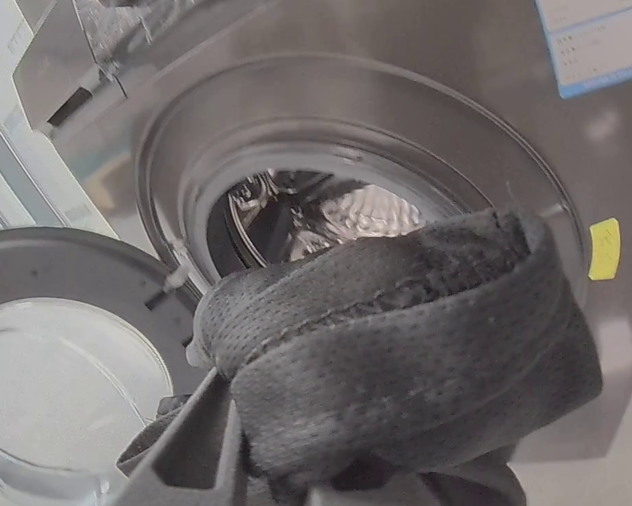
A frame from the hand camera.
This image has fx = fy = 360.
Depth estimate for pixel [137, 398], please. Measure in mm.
382
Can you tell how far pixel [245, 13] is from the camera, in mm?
187
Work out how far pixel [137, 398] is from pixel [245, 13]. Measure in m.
0.411
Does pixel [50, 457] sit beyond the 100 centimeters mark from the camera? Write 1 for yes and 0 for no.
0
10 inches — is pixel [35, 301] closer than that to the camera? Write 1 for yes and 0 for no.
0
